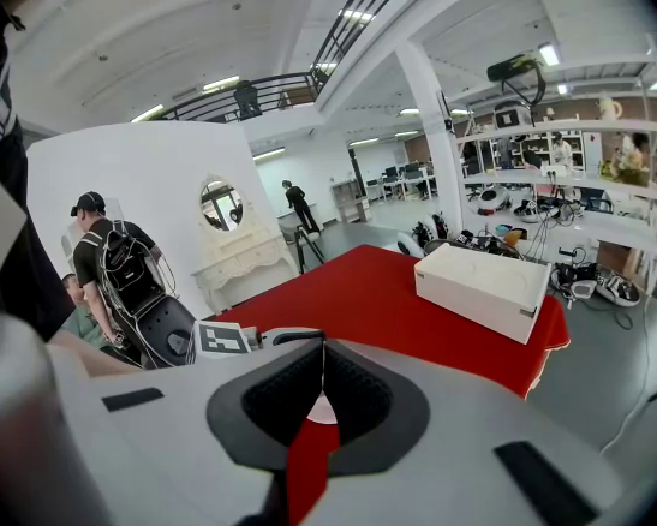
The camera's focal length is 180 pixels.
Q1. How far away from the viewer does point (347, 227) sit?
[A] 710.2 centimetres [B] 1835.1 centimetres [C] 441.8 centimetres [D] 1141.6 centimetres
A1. C

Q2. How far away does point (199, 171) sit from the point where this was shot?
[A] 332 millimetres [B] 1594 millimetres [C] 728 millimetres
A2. B

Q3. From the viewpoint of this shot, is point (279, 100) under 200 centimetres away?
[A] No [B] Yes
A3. A

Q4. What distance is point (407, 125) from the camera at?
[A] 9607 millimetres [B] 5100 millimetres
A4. B

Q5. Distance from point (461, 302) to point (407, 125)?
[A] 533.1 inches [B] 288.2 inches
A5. B

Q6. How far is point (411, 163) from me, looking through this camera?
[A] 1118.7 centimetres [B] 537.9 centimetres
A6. B

